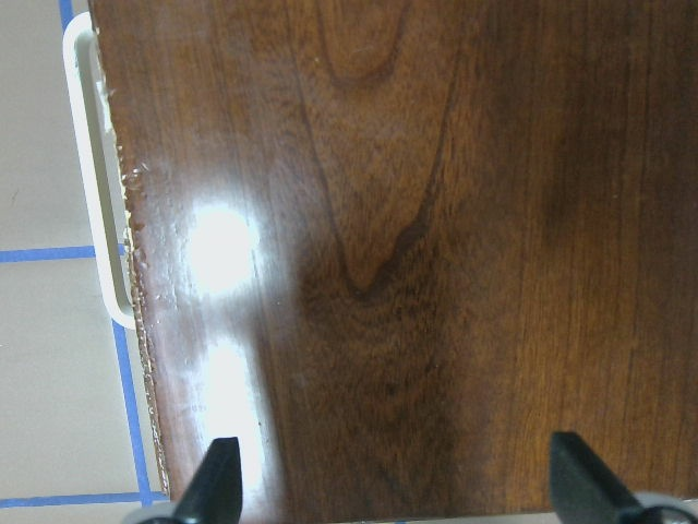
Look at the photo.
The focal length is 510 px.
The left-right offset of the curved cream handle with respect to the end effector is 151 millimeters left.
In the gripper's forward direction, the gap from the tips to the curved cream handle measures 112 millimeters.
